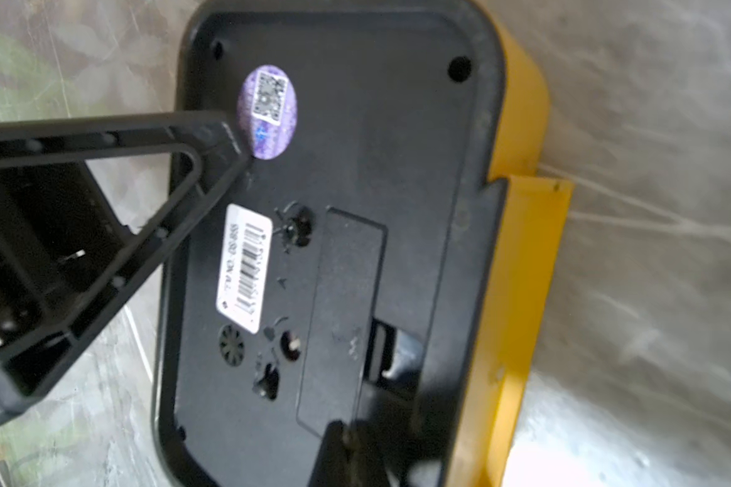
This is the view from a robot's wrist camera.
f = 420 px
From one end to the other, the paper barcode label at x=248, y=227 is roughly 32 mm.
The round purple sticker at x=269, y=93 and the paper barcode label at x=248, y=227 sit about 35 mm from each other.
